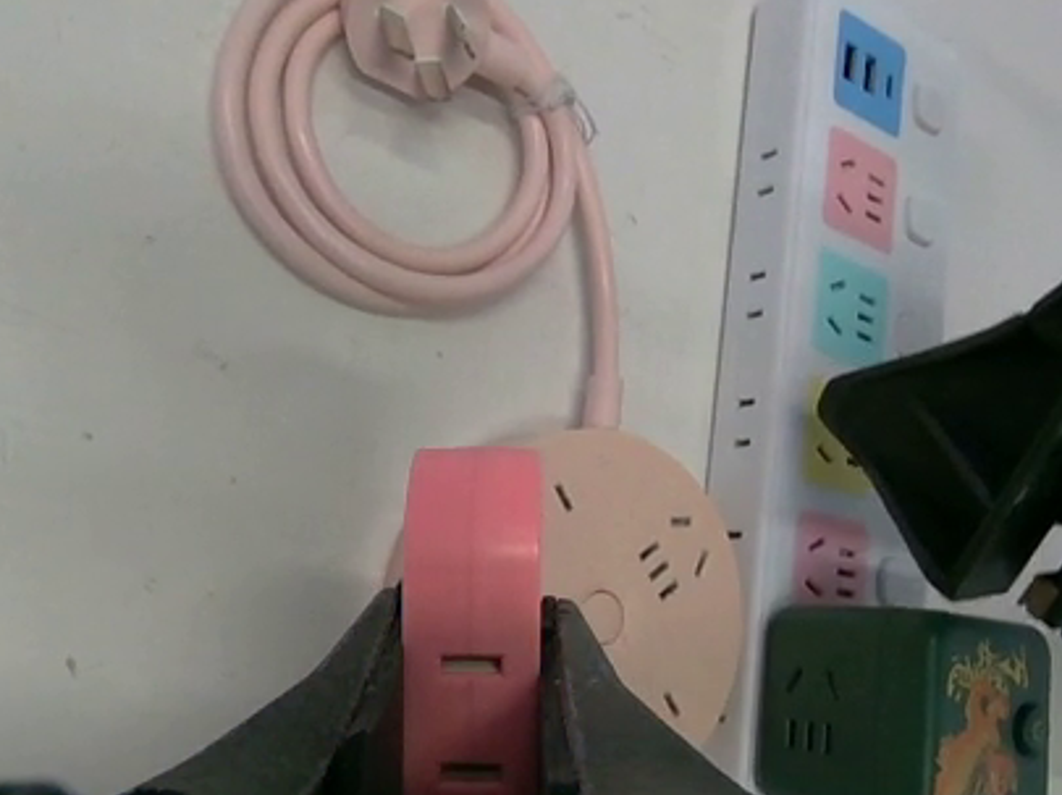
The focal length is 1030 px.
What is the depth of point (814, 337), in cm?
31.8
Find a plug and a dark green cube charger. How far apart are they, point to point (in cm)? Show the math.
Plug: at (415, 9), depth ~ 24.8 cm
Dark green cube charger: at (900, 712), depth ~ 25.4 cm
Difference across the image ~ 21.0 cm
Depth difference = 25.4 - 24.8 = 0.6 cm
Distance = sqrt(difference across the image**2 + depth difference**2) = sqrt(21.0**2 + 0.6**2) = 21.0 cm
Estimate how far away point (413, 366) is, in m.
0.28
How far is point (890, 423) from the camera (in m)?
0.26
